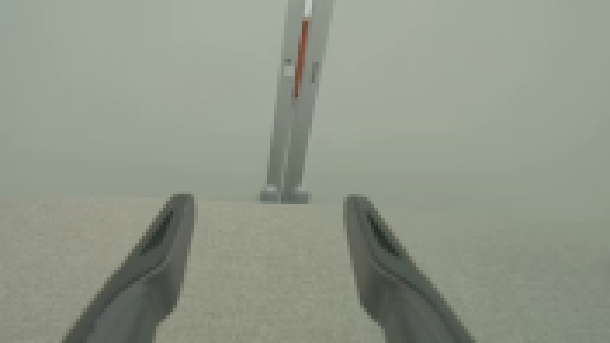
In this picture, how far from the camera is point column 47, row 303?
Around 25.8 centimeters.

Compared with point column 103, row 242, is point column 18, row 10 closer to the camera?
No.

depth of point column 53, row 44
Around 60.1 centimeters.

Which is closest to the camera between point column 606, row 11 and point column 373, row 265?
Point column 373, row 265.

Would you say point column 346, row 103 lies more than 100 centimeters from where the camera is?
No.

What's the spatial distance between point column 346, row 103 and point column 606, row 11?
Around 56.1 centimeters.

